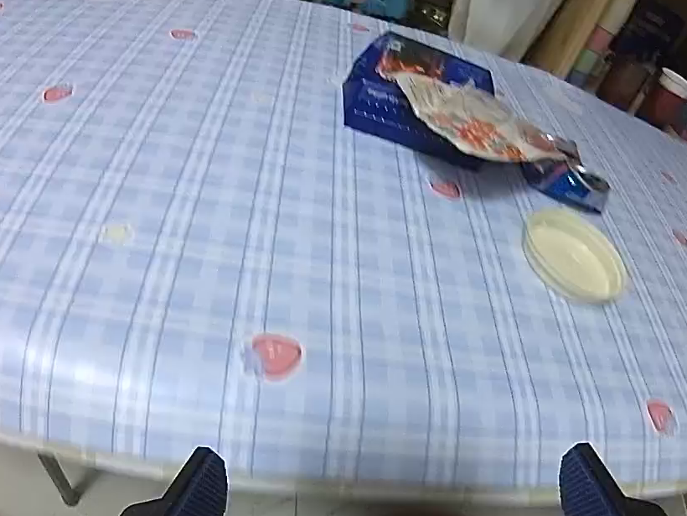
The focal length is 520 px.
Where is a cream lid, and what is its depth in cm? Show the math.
Pixel: (574, 256)
Opposite edges: (529, 213), (616, 301)
Size in the image = sqrt((616 - 529)^2 + (301 - 213)^2) = 124 px
True size ≈ 9.5 cm
Distance from the camera = focal length * true size / size in the image = 520 * 9.5 / 124 = 39.8 cm
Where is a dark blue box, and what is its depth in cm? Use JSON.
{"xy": [394, 95], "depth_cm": 38.0}
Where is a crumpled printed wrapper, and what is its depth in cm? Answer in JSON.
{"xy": [482, 128], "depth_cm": 37.5}
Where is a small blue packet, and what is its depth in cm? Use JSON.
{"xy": [570, 187], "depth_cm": 41.8}
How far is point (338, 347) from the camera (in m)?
0.262
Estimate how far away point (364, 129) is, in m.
0.398
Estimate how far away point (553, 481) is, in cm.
27.0
